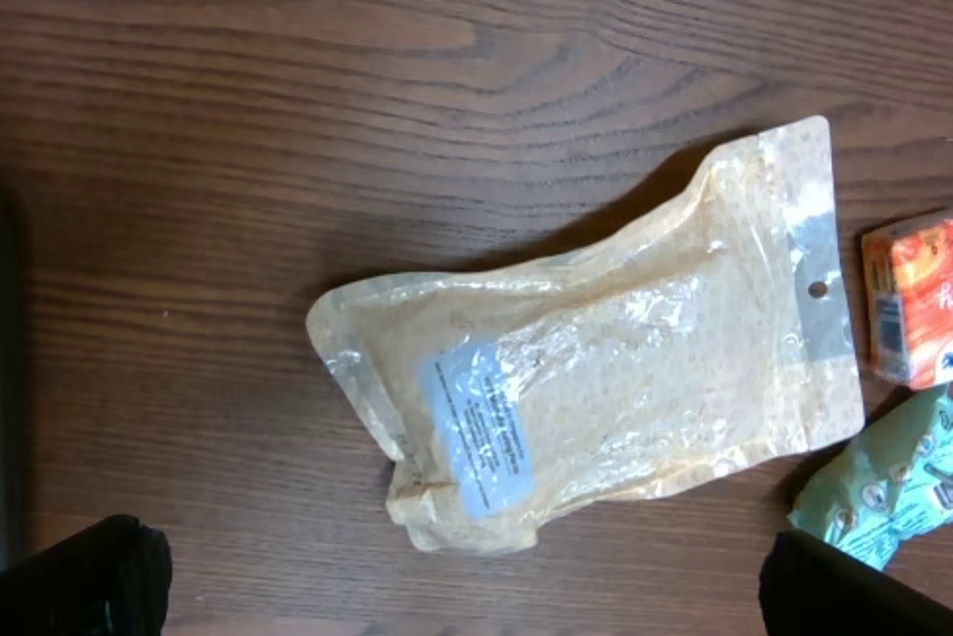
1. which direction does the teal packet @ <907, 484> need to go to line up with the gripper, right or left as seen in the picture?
left
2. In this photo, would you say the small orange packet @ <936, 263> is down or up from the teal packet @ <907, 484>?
up
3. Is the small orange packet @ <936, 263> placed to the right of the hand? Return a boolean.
true
